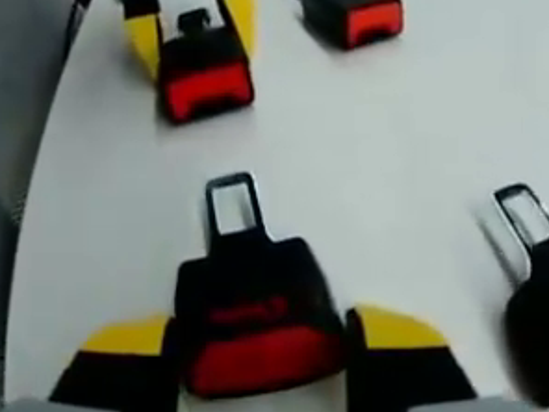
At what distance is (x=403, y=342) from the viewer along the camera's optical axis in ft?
0.299

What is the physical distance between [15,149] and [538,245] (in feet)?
1.009

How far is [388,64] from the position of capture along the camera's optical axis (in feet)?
0.743

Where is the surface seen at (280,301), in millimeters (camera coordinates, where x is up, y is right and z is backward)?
(-29, 2, -116)

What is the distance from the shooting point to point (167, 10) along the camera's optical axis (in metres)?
0.326

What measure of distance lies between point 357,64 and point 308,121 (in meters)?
0.062

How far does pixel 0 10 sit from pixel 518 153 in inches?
15.90

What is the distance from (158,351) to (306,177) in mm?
109

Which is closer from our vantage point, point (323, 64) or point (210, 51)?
point (210, 51)

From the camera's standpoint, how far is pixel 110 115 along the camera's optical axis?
0.227 metres

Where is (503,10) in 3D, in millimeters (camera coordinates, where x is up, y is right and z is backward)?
(158, 203, -264)

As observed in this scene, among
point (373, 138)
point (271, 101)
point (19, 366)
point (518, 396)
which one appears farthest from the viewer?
point (271, 101)

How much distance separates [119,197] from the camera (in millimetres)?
182

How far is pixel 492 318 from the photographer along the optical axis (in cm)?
12.4

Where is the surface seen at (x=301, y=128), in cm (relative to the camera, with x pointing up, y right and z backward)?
(3.9, 1.4, -19.8)

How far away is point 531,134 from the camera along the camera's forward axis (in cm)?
17.5

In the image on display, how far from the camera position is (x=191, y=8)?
0.321 m

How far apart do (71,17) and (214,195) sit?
33.3 centimetres

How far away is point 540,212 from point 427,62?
0.126 m

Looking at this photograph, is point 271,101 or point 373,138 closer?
point 373,138

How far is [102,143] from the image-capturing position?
210 mm

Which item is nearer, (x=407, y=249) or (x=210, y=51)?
(x=407, y=249)

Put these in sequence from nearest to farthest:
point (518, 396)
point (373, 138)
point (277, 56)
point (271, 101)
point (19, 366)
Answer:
point (518, 396) < point (19, 366) < point (373, 138) < point (271, 101) < point (277, 56)
